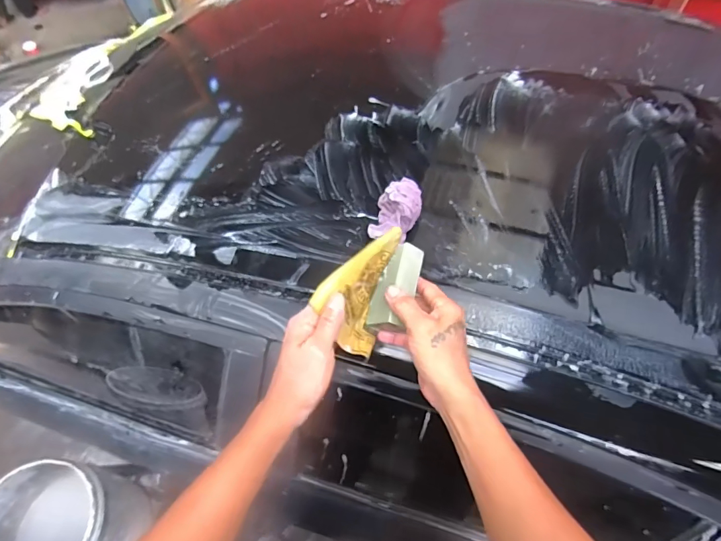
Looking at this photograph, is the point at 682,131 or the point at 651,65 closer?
the point at 682,131

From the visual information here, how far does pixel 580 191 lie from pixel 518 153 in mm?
131

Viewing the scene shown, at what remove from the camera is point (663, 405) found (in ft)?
1.91

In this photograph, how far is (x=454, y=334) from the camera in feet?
1.36

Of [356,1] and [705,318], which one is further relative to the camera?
[356,1]

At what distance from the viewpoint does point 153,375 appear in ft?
2.69

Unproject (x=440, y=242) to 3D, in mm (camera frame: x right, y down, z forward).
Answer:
(132, -46, 685)

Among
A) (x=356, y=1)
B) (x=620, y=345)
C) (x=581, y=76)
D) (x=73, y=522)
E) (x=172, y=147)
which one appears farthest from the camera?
(x=172, y=147)

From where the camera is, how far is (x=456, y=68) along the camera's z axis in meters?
0.90

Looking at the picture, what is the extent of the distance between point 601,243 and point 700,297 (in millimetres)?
156

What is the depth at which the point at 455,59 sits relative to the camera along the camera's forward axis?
92.0 cm

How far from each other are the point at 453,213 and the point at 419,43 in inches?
19.60

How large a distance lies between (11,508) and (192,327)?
86.6 centimetres

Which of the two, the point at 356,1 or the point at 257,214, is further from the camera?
the point at 356,1

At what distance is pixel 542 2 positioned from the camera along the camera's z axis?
1.08 metres

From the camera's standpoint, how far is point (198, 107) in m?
1.72

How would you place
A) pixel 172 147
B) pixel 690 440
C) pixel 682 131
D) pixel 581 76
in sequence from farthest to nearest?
pixel 172 147 > pixel 581 76 > pixel 682 131 > pixel 690 440

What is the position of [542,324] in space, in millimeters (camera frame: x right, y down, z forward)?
(267, 79, 611)

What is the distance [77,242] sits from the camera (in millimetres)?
793

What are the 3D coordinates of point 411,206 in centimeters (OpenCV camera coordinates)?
(8.0, -10.1, 65.6)

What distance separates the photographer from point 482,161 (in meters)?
0.77

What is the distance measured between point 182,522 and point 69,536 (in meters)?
1.25

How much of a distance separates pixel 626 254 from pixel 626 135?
0.904ft
